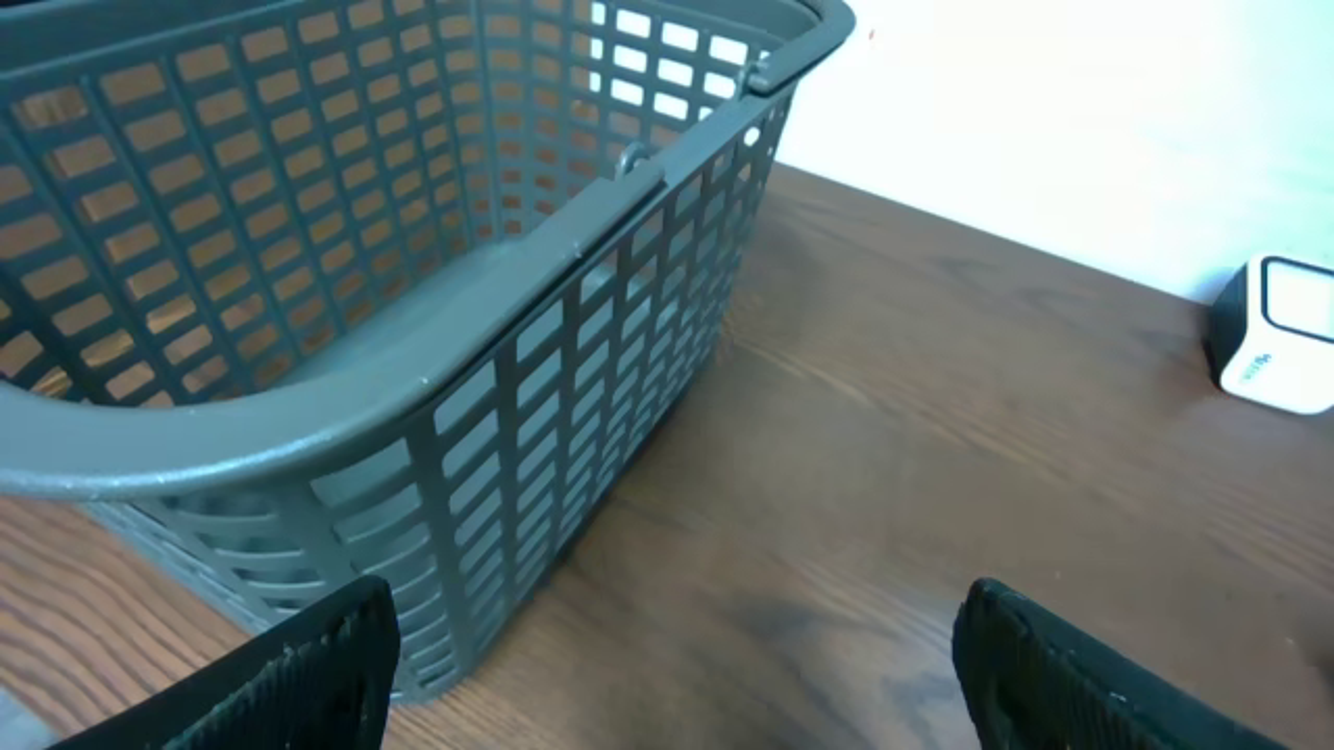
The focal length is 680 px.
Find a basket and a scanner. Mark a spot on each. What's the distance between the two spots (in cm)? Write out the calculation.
Basket: at (376, 292), depth ≈ 50.4 cm
Scanner: at (1274, 332), depth ≈ 55.3 cm
Offset in the image plane ≈ 71.9 cm
Depth offset = 55.3 − 50.4 = 4.9 cm
Distance = √(offset in the image plane² + depth offset²) = √(71.9² + 4.9²) = 72.1 cm
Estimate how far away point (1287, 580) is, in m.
0.461
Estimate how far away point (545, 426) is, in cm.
26.7
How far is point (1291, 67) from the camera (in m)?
0.560
